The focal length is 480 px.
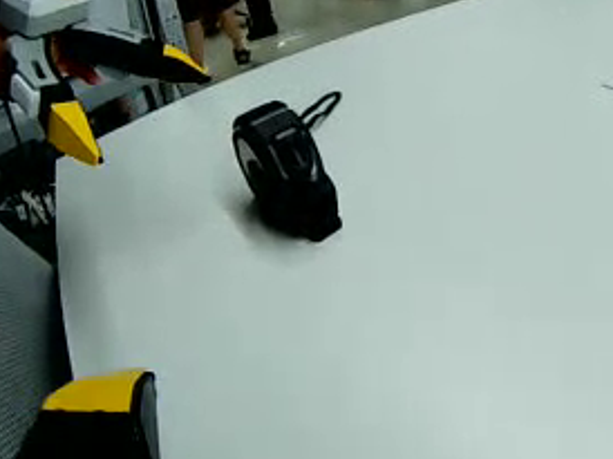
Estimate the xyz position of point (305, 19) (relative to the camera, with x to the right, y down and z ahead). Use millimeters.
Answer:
(-66, -1797, 3824)

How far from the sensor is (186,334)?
0.304 meters

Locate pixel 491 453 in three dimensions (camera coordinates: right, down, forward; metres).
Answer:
(0.079, 0.108, 0.193)

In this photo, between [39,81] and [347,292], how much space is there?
247mm

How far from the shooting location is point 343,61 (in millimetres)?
644

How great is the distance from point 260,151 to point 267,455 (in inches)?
7.86

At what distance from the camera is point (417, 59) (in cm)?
59.7

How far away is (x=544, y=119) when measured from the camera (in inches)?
15.94

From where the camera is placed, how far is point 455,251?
11.94 inches

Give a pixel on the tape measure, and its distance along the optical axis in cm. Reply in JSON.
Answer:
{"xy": [285, 169], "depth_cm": 32.8}

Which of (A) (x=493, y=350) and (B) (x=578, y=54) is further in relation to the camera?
(B) (x=578, y=54)

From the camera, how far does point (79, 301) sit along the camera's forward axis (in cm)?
35.6

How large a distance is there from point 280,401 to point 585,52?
1.860 ft

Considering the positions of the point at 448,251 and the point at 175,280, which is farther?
the point at 175,280

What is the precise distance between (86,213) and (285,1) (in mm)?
4757

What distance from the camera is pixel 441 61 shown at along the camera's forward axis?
0.575 meters

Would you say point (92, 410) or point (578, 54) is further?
point (578, 54)

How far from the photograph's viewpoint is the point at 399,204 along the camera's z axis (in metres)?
0.358
